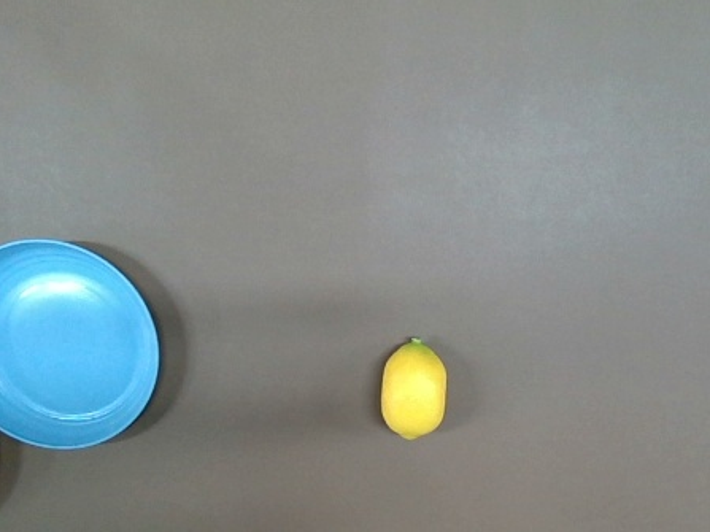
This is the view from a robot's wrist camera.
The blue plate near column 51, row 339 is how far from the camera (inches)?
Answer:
23.2 in
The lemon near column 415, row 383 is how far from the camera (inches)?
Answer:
21.3 in
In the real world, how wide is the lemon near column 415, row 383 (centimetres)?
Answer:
5.8 cm
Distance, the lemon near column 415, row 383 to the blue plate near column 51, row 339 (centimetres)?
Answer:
35.9 cm
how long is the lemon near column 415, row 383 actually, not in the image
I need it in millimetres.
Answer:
92 mm
